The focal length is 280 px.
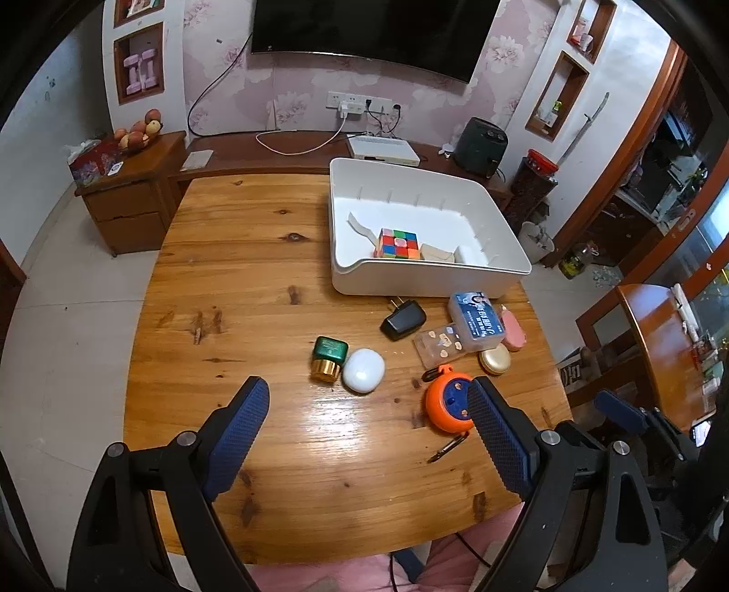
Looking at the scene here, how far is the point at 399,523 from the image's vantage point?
0.239 metres

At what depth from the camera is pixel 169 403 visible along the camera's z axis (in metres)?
0.254

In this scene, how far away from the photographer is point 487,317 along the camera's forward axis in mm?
362

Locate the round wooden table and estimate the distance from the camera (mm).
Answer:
[255,283], 367 mm

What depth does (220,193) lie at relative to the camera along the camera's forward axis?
45.2cm

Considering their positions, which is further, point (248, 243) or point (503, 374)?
point (248, 243)

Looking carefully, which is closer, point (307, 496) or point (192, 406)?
point (307, 496)

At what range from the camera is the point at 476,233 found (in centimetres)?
52.0

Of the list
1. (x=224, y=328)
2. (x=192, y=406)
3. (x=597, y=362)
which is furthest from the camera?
(x=597, y=362)

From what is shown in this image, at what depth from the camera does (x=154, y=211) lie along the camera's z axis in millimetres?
894

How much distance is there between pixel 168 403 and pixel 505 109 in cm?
188.8

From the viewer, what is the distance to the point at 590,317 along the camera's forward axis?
129.4 centimetres

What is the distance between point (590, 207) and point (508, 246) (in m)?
1.369

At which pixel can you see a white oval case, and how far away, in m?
(363, 370), 0.311 m

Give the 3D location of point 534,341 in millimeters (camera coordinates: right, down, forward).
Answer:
(290, 63, 417)

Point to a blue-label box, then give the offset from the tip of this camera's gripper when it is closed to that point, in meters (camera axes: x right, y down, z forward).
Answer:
[476,315], offset (0.152, -0.020, 0.233)

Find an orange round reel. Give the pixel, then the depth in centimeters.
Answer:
(448, 404), 29.5 centimeters

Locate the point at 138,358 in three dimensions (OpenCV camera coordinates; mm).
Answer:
(-292, 69, 268)

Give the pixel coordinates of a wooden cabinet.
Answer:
(132, 201)

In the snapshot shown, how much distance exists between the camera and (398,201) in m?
0.521

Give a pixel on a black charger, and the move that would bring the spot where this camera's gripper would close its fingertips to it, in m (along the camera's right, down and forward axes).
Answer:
[402,320], offset (0.047, -0.015, 0.226)

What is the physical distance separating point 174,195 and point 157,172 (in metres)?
0.207

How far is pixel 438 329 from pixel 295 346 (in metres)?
0.184
